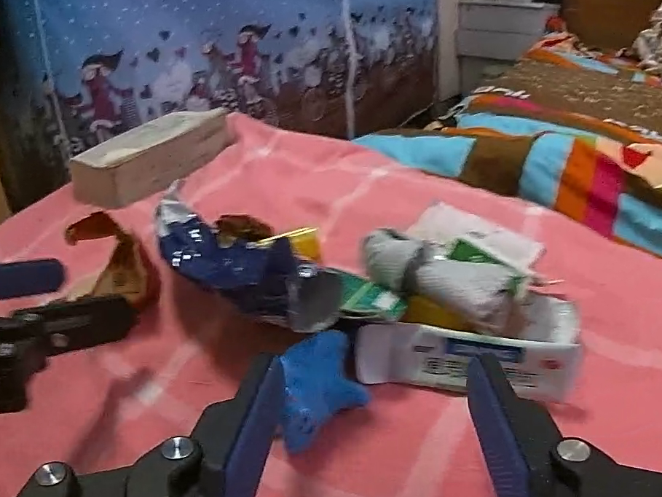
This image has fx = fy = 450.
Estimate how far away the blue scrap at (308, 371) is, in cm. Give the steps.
Actual size ~ 2.6 cm
Opposite edges: (298, 343), (328, 423)
Size in pixels = sqrt((328 - 298)**2 + (423 - 343)**2) = 85 px
Distance from the camera = focal length * actual size / size in pixels = 450 * 2.6 / 85 = 13.8 cm
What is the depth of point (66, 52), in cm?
57.6
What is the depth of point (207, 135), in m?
0.35
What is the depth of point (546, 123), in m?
0.73
